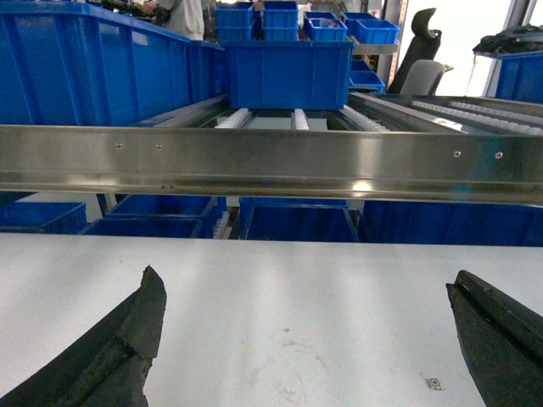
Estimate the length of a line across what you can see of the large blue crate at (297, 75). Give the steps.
Real size ≈ 30.8 cm
Endpoints: (229, 75), (348, 75)
Size in the image = 348 − 229 = 119 px
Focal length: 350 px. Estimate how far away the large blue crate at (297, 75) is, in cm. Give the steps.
Distance from the camera = focal length × real size / size in the image = 350 × 30.8 / 119 = 90.6 cm
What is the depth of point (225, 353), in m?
0.38
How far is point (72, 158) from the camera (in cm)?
48.9
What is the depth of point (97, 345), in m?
0.08
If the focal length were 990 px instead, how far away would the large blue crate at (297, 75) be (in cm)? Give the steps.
Distance from the camera = focal length × real size / size in the image = 990 × 30.8 / 119 = 256.2 cm
